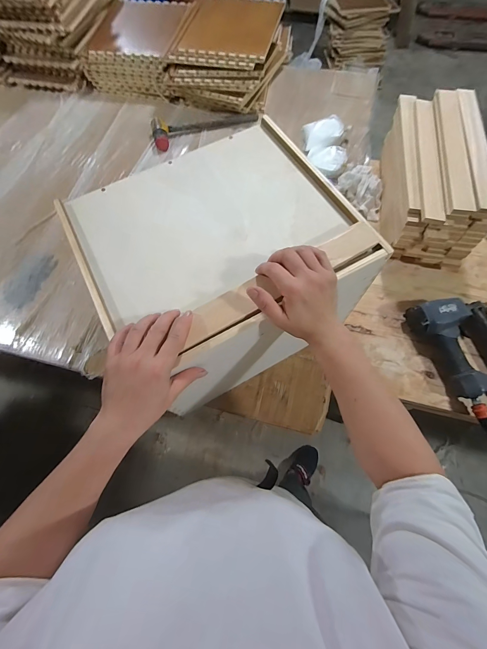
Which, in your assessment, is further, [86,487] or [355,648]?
[86,487]

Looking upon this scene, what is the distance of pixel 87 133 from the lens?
3.094 ft

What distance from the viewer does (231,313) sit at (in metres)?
0.372

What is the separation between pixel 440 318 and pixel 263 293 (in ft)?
1.450

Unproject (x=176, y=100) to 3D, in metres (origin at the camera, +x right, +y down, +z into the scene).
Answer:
(-0.221, -0.741, 0.974)

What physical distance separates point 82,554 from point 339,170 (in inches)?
35.94

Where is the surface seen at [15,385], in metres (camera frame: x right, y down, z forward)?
(-1.068, 0.283, 1.376)

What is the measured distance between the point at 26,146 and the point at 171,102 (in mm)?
478

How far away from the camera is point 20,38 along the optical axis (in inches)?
36.85

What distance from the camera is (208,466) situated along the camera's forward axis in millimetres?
1293

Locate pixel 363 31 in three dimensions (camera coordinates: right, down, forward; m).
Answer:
(0.827, -2.025, 2.034)

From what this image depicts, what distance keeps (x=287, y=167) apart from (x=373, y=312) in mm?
367

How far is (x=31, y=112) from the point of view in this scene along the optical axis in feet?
3.215

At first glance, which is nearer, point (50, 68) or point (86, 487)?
point (86, 487)

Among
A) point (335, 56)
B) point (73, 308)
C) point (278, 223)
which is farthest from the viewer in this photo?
point (335, 56)

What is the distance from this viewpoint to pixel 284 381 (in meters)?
0.617

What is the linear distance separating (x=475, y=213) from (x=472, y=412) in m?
0.382

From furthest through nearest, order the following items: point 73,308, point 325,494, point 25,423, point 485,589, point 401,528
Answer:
point 25,423, point 325,494, point 73,308, point 401,528, point 485,589

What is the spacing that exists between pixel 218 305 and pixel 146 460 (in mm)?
1143

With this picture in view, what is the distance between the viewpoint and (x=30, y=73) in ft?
3.316

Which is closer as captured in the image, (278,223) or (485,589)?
(485,589)

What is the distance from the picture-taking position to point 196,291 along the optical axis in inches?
16.27

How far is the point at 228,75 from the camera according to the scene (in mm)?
850
